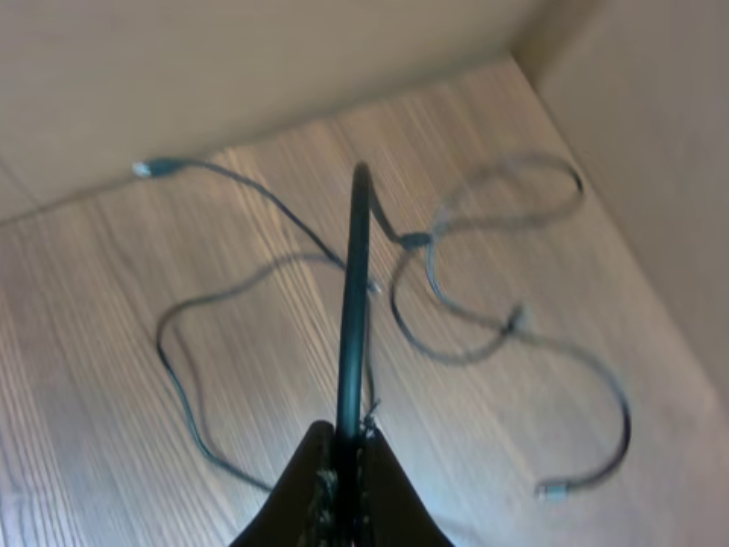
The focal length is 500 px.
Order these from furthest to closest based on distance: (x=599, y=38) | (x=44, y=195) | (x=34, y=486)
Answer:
(x=599, y=38) > (x=44, y=195) > (x=34, y=486)

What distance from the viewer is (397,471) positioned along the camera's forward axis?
72 mm

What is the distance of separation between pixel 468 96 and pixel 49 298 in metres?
0.53

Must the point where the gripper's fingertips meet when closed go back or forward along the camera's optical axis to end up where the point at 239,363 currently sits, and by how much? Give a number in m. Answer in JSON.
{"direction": "forward", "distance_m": 0.394}

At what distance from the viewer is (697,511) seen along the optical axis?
0.54 m

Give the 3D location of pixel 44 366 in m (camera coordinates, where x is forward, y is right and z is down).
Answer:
(0.453, -0.301, 0.088)

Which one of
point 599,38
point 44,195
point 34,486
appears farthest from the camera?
point 599,38

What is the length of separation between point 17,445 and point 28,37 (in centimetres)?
34.3

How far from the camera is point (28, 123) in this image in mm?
395

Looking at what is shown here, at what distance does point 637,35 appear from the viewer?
51.2cm

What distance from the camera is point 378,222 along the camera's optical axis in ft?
1.84

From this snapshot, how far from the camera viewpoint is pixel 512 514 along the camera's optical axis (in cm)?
50.1

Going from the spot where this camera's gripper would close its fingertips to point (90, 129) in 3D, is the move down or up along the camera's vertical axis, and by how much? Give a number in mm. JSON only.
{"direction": "up", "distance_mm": 163}

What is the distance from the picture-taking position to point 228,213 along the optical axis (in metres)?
0.53

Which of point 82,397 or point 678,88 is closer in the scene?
point 82,397

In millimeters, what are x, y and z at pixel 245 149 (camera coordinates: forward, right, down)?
(553, -135, -140)

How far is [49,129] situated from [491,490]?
1.753 feet

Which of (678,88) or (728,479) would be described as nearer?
(678,88)

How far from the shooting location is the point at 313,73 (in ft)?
1.69

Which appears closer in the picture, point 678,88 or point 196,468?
point 196,468

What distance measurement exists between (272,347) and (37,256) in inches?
9.84

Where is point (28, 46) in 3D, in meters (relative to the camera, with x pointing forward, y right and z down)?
(0.335, -0.235, -0.159)

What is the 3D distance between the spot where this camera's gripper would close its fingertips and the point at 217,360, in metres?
0.42

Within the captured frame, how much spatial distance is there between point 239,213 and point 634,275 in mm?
478

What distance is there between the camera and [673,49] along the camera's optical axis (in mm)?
485

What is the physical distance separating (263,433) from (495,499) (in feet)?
0.80

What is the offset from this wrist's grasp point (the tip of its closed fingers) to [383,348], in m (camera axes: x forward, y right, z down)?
(0.427, 0.023, 0.045)
